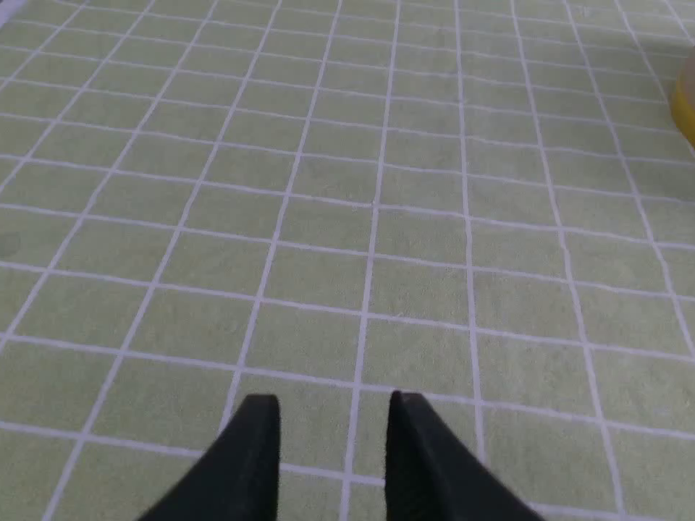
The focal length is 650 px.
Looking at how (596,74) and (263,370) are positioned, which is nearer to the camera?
(263,370)

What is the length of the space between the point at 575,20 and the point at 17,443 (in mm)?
515

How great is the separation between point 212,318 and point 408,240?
10.6cm

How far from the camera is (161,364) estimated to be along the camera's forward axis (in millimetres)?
253

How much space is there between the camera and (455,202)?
353mm

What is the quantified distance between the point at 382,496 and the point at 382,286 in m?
0.102

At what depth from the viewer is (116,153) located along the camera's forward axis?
13.85 inches

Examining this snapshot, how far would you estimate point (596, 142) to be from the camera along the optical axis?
1.349ft

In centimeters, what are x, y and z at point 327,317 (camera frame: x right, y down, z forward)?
(-0.9, 2.5, 28.1)

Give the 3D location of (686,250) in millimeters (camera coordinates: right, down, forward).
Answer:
(171, -5, 343)

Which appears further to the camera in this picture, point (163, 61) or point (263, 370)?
point (163, 61)

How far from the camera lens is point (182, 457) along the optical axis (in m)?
0.225

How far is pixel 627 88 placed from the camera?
1.542 feet

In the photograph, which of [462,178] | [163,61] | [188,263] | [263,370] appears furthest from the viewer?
[163,61]

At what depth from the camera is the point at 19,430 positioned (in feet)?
0.739

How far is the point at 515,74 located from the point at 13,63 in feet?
1.100

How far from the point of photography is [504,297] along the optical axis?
303 millimetres

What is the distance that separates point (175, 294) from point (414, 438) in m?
0.204

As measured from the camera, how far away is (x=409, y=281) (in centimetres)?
30.4

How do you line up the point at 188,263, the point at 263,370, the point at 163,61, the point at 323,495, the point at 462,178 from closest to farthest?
the point at 323,495 → the point at 263,370 → the point at 188,263 → the point at 462,178 → the point at 163,61

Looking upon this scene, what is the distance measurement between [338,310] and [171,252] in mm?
83

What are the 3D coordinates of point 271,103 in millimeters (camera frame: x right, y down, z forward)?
(-47, -98, 407)
